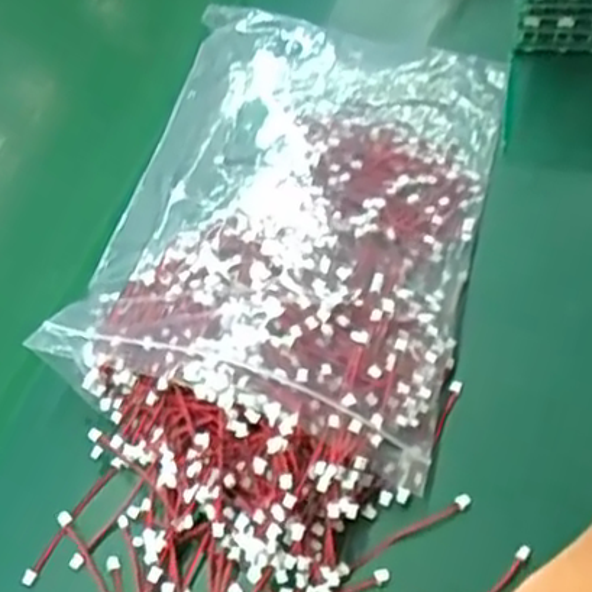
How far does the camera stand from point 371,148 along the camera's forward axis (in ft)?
1.422

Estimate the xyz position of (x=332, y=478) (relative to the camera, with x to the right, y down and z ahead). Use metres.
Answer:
(0.013, 0.065, 0.324)

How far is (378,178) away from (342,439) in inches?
5.65

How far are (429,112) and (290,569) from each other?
9.82 inches

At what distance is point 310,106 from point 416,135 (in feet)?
0.200

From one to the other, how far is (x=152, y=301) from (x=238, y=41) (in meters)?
0.161

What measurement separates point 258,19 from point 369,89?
0.072 m

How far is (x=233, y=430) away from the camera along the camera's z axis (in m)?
0.338

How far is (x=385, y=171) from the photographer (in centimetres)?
42.6

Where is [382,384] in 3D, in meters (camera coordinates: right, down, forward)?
(0.034, 0.034, 0.347)

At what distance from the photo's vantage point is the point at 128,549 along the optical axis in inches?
13.43

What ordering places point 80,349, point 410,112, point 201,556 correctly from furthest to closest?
point 410,112
point 80,349
point 201,556

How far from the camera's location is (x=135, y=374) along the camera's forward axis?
0.368 m

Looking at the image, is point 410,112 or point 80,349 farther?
point 410,112

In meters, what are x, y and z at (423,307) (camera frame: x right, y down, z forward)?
(0.056, 0.005, 0.391)

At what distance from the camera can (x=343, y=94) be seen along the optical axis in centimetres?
47.4

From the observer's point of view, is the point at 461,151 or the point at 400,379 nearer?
the point at 400,379

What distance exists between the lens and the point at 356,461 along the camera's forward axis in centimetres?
33.3

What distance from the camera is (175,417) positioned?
35.3 cm

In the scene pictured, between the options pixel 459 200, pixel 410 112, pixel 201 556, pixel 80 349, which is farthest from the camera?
pixel 410 112

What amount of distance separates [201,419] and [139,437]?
0.098 feet

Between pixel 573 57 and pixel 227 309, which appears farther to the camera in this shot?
pixel 573 57

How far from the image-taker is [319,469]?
32.6cm
